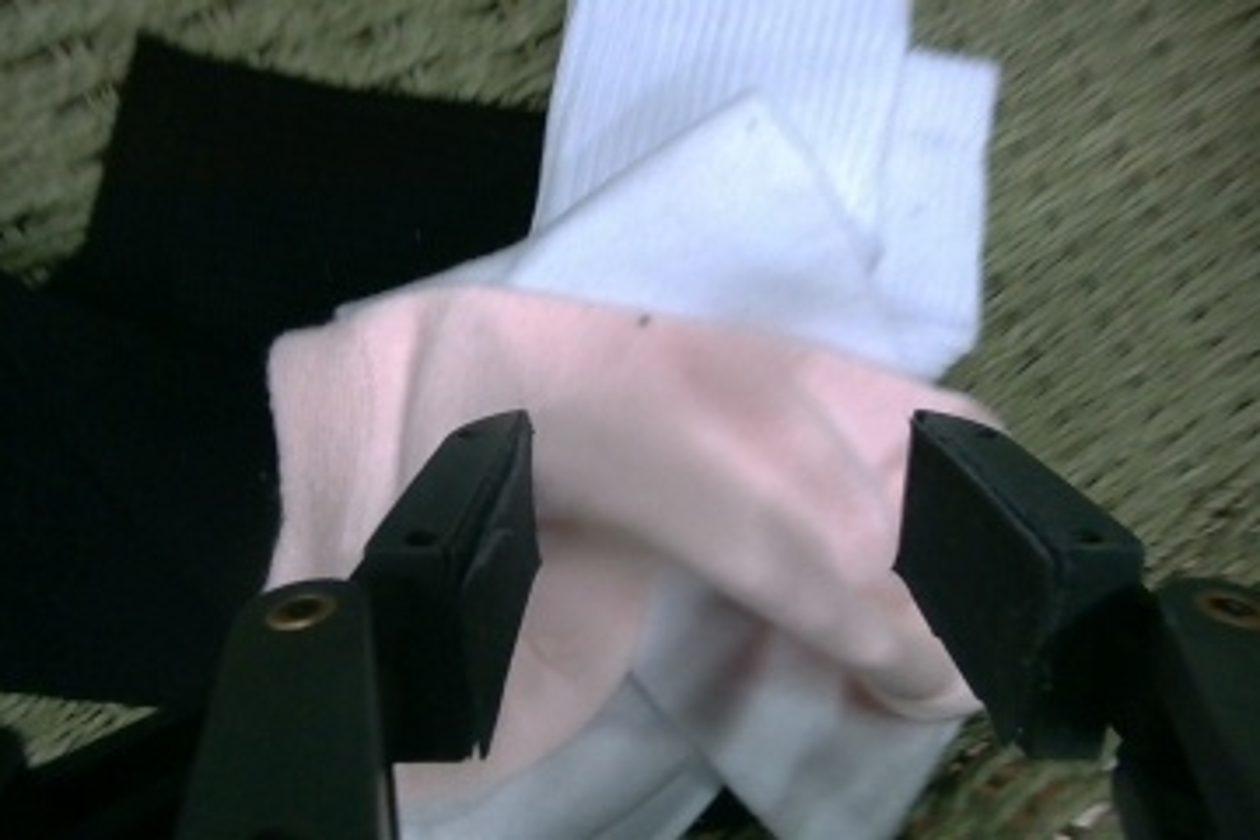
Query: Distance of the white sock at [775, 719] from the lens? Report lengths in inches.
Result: 5.7
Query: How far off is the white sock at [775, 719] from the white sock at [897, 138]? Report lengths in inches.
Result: 5.0
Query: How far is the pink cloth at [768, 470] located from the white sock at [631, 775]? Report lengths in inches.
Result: 2.4
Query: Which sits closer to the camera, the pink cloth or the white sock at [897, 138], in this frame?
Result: pink cloth
